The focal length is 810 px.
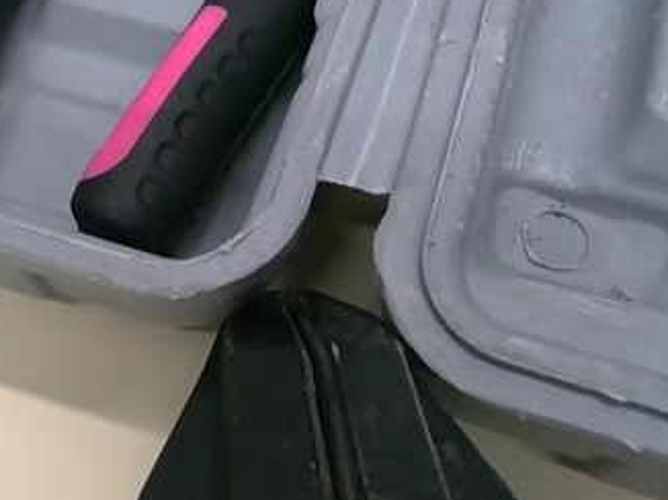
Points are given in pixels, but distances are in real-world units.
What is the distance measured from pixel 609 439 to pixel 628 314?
13 mm

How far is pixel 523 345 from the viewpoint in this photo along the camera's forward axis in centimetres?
7.7

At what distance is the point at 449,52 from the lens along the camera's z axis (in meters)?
0.091

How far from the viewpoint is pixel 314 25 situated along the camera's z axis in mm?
100

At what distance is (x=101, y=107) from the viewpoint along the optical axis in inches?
4.17

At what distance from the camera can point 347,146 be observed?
0.086 meters

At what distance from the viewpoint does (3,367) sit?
0.312 feet

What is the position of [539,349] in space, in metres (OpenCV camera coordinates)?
(0.019, 0.009, 0.077)

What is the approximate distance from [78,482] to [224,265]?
3.5 cm

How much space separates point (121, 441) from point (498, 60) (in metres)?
0.061

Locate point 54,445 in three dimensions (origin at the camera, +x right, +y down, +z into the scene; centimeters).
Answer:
(-3.3, 2.3, 9.2)

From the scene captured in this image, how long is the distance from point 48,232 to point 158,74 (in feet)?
0.077

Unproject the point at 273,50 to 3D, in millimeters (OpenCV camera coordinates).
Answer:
(-7, -24, 95)

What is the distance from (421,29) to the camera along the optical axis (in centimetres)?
9.3

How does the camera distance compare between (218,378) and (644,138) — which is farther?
(644,138)

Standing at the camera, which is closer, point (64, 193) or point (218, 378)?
point (218, 378)

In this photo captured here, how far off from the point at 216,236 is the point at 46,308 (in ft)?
0.085

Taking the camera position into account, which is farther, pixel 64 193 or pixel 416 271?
pixel 64 193

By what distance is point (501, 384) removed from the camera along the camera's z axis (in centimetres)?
7.6

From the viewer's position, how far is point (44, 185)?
10.1cm
